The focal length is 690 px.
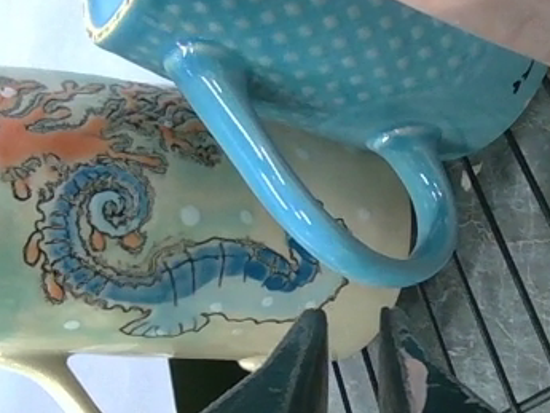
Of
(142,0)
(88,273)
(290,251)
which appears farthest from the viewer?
(290,251)

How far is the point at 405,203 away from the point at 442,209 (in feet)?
0.074

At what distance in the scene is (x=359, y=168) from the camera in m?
0.208

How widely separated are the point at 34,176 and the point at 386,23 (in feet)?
0.292

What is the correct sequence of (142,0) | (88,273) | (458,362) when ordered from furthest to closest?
(458,362) > (88,273) > (142,0)

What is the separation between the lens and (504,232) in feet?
0.713

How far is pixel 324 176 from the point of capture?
204mm

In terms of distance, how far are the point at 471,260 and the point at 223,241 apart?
91 mm

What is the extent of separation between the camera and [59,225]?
171 millimetres

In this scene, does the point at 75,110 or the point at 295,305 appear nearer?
the point at 75,110

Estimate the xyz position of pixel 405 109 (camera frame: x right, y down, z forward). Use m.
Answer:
(0.034, -0.025, 0.175)

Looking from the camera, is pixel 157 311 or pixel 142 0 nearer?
pixel 142 0

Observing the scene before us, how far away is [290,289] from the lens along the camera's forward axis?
0.658ft

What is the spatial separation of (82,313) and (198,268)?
0.101 ft

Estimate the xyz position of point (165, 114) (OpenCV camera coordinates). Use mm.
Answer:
(-29, -25, 194)

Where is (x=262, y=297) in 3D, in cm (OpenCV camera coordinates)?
(-0.3, 2.6, 19.7)

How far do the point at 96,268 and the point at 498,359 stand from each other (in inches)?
5.02

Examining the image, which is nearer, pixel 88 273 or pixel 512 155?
pixel 88 273

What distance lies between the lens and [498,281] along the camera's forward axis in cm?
21.8

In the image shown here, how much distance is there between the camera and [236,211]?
190 millimetres

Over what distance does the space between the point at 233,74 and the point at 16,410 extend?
14.88 inches

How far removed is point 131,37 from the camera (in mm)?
152

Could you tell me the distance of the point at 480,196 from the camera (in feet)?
0.746
